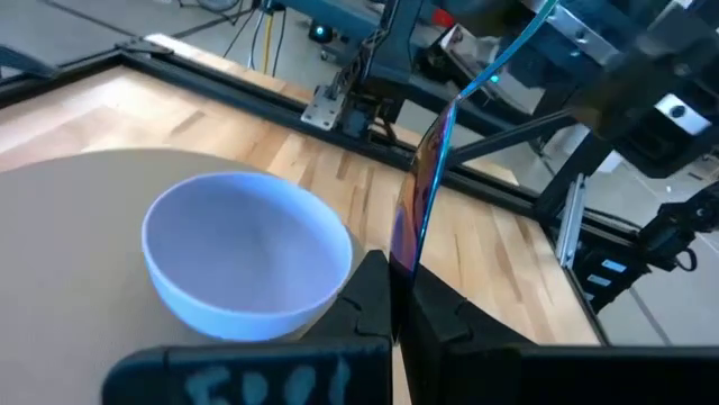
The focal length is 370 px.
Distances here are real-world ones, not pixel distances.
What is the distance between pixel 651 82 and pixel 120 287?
0.361 m

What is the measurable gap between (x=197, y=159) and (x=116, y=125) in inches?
4.08

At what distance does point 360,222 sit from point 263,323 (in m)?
0.245

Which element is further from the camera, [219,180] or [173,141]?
[173,141]

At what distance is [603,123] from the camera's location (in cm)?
18.7

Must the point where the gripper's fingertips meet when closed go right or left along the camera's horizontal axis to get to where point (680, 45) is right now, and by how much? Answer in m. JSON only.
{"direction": "right", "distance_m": 0.133}

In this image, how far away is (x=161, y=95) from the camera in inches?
20.42

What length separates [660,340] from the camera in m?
1.991

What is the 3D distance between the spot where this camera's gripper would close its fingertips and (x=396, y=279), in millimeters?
19

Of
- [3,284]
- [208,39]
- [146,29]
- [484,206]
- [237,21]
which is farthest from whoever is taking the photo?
[237,21]

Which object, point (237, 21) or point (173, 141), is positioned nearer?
point (173, 141)

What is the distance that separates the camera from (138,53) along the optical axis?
55.3 cm

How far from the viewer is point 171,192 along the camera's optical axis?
26.9cm

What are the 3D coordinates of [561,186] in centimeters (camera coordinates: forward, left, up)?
(60.4, -33.1, 3.2)

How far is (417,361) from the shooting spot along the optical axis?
3.08 inches

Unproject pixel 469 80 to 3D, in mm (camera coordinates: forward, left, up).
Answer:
(858, -251, 296)

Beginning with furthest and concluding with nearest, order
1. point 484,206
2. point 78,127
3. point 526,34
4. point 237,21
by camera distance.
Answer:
point 237,21, point 484,206, point 78,127, point 526,34

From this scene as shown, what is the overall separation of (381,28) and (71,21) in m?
2.987

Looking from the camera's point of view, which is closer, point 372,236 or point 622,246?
point 372,236

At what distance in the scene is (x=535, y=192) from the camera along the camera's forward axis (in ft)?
2.225

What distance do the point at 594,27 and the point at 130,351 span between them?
0.343 m

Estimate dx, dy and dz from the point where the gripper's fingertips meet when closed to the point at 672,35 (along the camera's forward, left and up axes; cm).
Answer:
(5.4, -13.0, 9.6)

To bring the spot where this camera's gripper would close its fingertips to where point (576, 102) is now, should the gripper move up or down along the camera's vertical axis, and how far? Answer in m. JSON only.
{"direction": "up", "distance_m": 0.074}

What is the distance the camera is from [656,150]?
193 millimetres

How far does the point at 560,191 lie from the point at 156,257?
0.596 meters

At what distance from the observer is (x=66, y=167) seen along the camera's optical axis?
35.1 centimetres

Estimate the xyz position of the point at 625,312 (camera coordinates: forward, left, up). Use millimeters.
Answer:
(2088, -1523, -618)
